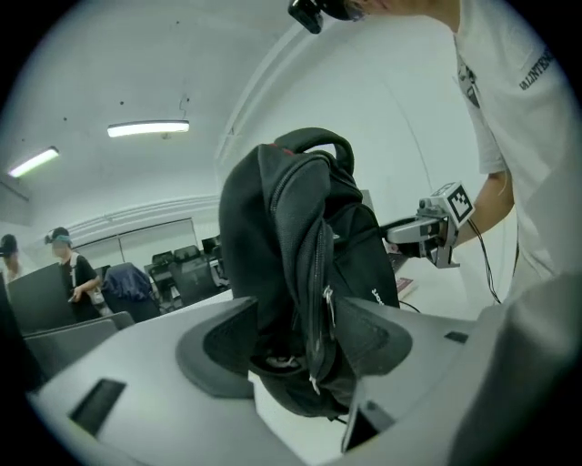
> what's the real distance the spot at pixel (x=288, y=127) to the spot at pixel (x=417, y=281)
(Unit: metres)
1.94 m
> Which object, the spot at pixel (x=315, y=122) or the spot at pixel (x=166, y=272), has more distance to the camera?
the spot at pixel (x=166, y=272)
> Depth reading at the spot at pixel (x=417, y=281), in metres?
0.54 m
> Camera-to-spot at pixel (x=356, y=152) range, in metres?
1.00 m
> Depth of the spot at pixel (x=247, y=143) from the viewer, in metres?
2.24 m
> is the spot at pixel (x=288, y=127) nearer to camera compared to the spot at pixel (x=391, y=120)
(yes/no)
no
